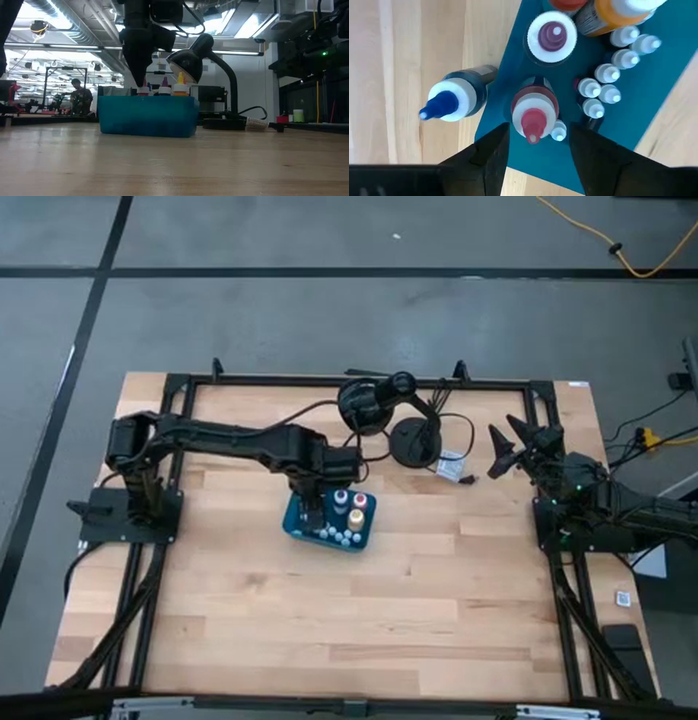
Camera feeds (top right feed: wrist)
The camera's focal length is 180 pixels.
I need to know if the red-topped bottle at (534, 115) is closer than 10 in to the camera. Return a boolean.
true

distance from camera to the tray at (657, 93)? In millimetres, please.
156 mm

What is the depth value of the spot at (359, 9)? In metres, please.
0.198 m

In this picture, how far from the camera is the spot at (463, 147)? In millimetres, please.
232 mm

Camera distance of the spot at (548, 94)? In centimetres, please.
11.5 cm

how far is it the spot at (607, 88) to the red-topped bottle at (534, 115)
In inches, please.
3.6 in

